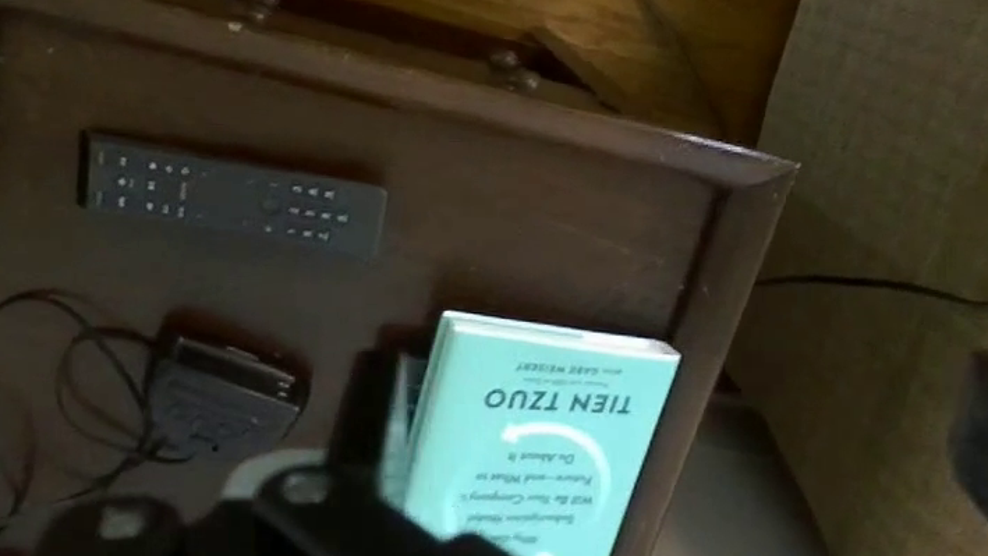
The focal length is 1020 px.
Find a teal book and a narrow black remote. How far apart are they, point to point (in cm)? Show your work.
Teal book: at (538, 393), depth ~ 65.0 cm
Narrow black remote: at (160, 184), depth ~ 59.7 cm
Gap in the image plane ~ 25.8 cm
Depth gap = 65.0 - 59.7 = 5.3 cm
Total distance = sqrt(gap in the image plane**2 + depth gap**2) = sqrt(25.8**2 + 5.3**2) = 26.3 cm
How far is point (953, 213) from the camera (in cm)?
87.4
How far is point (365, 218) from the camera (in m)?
0.613
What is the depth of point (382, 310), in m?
0.664
